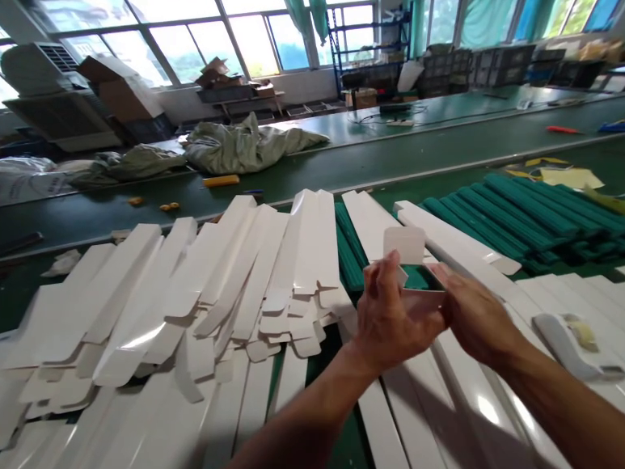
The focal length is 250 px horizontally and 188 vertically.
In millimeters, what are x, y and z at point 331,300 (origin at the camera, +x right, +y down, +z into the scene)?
(38, 161, 489)

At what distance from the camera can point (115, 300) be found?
546mm

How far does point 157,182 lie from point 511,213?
5.636 feet

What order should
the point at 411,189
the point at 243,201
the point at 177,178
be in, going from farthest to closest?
the point at 177,178 > the point at 411,189 > the point at 243,201

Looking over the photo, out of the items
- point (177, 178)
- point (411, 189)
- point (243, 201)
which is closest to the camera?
point (243, 201)

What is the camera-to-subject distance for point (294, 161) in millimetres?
1434

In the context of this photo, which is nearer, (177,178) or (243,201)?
(243,201)

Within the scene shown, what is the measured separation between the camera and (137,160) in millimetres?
1448

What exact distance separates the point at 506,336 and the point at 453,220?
0.547 metres

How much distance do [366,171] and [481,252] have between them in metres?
0.828

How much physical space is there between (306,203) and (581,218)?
0.661m

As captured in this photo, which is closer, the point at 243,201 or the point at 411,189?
the point at 243,201

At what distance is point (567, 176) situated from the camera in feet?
2.829

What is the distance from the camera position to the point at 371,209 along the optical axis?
0.682m

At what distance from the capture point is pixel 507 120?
146.6 cm

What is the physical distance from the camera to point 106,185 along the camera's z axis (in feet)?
5.012

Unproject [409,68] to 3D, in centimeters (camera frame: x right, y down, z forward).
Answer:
(242.0, -552.2, 536.7)

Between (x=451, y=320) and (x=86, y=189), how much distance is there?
2101 mm

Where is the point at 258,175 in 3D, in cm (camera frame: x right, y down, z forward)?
(-29.4, -43.3, 135.5)

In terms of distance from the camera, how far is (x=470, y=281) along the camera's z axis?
9.10 inches

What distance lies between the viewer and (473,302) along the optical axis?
0.216 m

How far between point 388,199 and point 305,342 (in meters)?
0.648
